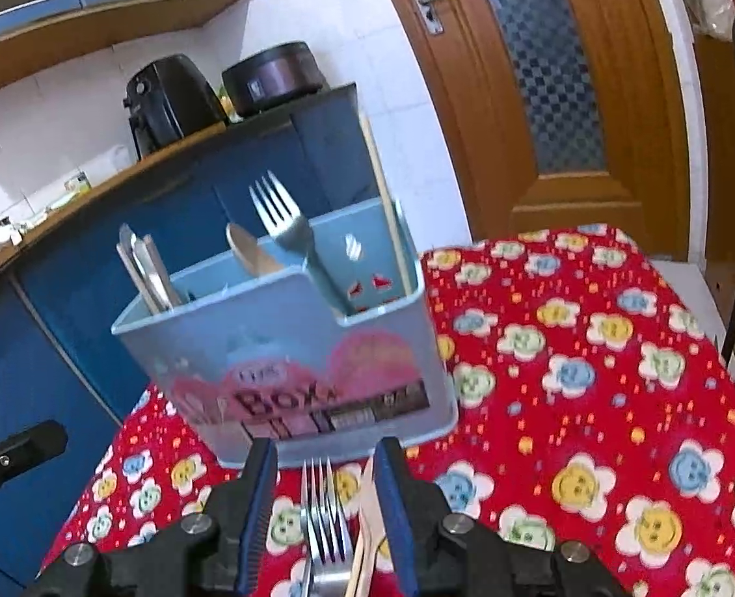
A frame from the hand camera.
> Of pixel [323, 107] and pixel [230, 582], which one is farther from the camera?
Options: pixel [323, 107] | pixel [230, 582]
pixel [323, 107]
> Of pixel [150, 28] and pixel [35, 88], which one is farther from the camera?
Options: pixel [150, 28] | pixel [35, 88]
pixel [150, 28]
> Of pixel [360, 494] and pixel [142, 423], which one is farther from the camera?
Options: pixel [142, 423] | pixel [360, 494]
pixel [142, 423]
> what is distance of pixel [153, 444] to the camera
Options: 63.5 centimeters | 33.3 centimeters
33.3 centimeters
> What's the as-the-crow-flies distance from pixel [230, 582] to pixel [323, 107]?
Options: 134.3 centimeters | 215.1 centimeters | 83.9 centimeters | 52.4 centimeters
134.3 centimeters
